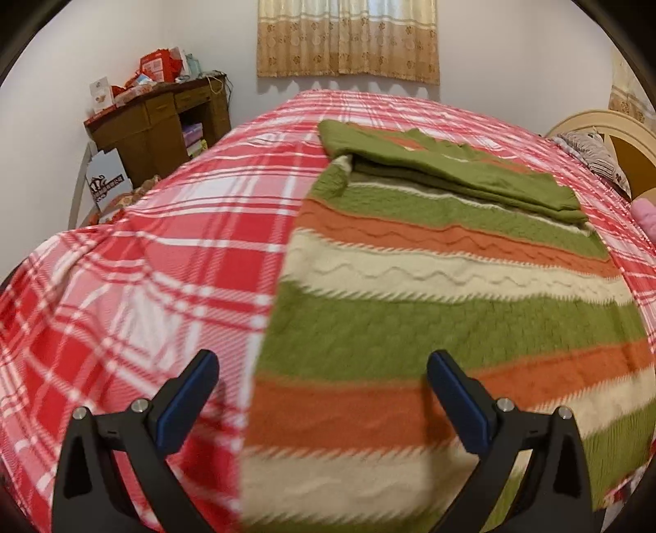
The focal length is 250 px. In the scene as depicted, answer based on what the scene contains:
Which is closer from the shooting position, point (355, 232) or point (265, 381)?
point (265, 381)

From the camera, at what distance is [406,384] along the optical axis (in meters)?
0.108

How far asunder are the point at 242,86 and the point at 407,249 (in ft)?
7.742

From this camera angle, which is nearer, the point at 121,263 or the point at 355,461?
the point at 355,461

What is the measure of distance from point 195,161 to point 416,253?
1.134ft

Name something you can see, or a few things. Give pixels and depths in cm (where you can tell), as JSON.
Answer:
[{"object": "brown wooden desk", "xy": [160, 122], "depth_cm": 102.6}, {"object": "cream headboard", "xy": [606, 135]}, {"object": "curtain", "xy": [349, 37]}, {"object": "red plaid bed cover", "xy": [163, 245], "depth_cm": 16.8}, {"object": "striped knit sweater", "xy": [431, 303], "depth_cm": 13.4}]

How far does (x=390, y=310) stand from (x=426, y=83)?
2300mm

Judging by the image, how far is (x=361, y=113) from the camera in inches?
19.33

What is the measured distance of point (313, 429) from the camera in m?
0.096

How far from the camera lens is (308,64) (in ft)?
4.771

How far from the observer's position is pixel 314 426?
0.318 ft

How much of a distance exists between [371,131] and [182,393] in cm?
40.7

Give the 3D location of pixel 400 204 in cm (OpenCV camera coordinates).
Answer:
(6.7, -6.3, 19.6)

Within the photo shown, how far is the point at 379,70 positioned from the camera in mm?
1436

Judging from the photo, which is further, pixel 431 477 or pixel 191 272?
pixel 191 272

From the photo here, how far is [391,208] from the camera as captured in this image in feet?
0.626

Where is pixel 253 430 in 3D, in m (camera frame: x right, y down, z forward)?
(-0.030, 0.067, 0.094)

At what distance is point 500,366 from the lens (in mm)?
106
